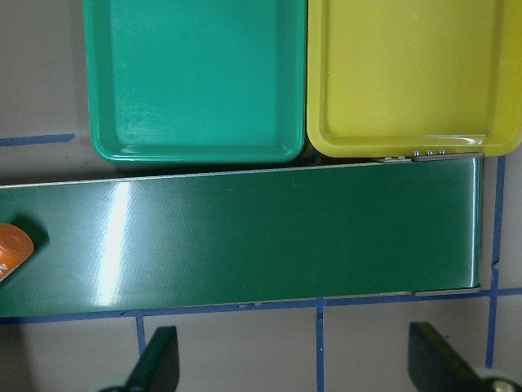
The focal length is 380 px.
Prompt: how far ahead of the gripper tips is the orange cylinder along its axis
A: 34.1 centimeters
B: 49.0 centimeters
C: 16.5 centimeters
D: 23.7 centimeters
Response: D

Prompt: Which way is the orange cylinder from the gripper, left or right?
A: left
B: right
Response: A

